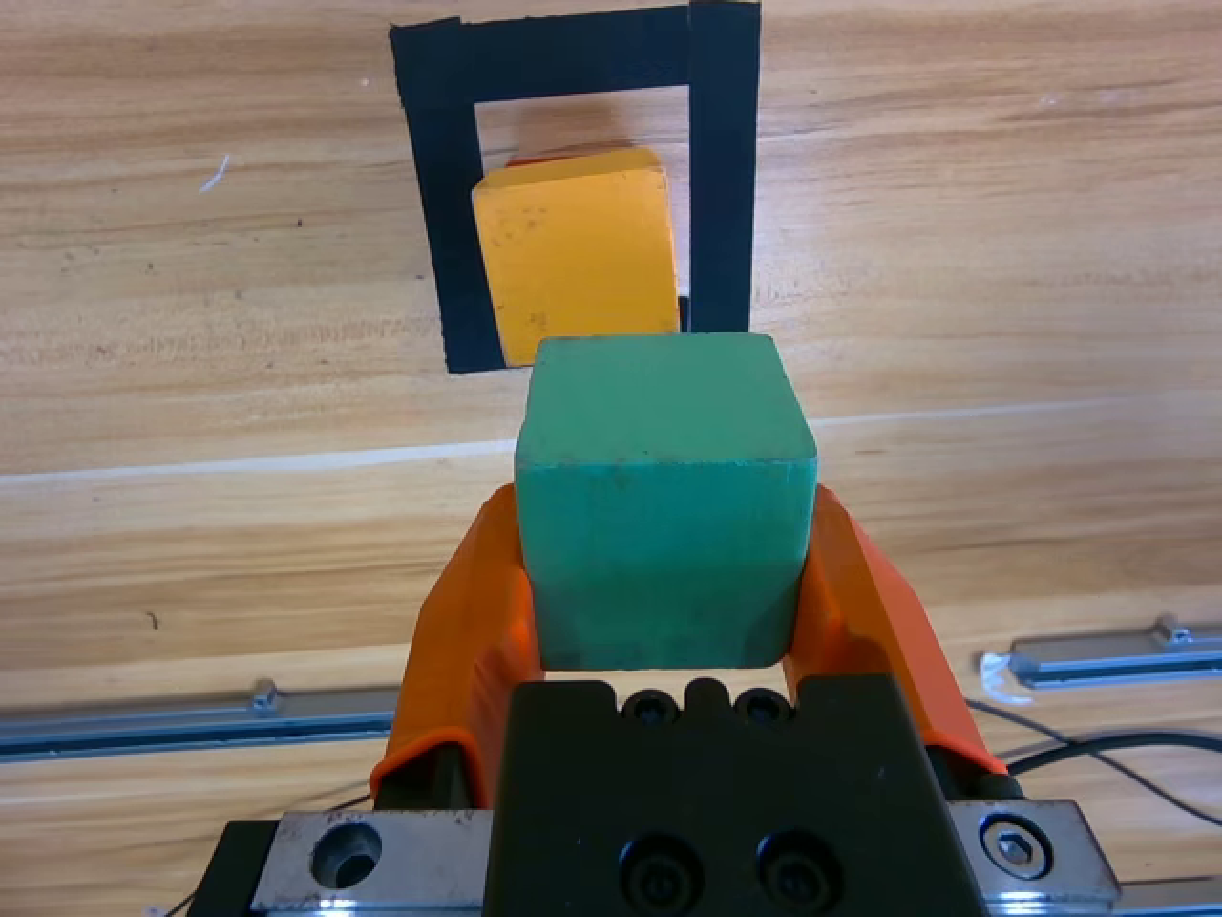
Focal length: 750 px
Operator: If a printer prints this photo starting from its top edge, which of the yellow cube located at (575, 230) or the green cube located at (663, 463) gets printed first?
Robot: The yellow cube
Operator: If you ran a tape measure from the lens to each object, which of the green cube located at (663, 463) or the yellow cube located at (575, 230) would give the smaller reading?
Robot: The green cube
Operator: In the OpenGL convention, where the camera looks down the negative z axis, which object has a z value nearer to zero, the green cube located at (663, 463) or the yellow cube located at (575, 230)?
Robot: The green cube
